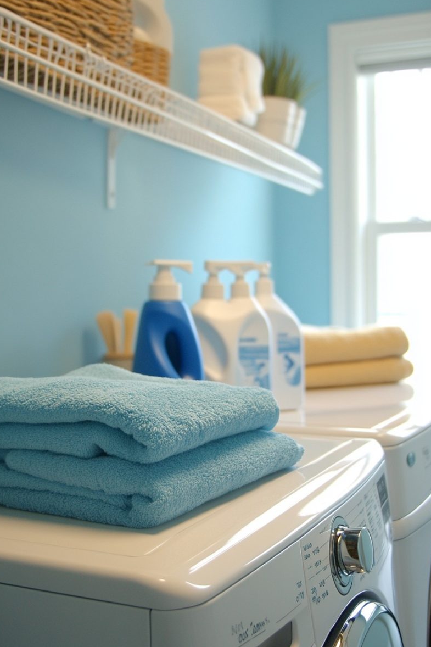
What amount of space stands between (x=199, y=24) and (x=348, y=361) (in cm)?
97

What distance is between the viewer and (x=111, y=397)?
0.67 meters

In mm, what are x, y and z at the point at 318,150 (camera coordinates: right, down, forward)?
(350, -591, 2448)

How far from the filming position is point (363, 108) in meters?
2.53

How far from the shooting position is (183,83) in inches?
70.0

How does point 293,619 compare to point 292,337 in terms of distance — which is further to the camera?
point 292,337

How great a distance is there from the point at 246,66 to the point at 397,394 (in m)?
0.81

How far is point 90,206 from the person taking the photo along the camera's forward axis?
4.57 feet

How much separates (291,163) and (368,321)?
30.7 inches

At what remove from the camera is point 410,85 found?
8.26 ft

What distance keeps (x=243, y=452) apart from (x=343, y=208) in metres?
1.78

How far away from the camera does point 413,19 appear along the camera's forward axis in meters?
2.30

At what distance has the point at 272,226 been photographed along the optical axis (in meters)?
2.49

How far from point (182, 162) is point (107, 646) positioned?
139cm

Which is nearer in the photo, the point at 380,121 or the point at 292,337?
the point at 292,337

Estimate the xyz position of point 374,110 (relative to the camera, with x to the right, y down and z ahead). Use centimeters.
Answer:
(56, -76, 254)

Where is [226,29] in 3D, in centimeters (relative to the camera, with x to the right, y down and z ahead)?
(3, -85, 207)

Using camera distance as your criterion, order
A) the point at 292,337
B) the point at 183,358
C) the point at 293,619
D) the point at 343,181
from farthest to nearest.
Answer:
the point at 343,181 > the point at 292,337 > the point at 183,358 > the point at 293,619

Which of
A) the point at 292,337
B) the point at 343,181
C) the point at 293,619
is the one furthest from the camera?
the point at 343,181

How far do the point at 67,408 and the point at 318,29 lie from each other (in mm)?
2116

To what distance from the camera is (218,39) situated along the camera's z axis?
6.57 ft

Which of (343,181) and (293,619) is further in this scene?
(343,181)

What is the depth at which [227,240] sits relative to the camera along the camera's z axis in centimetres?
207
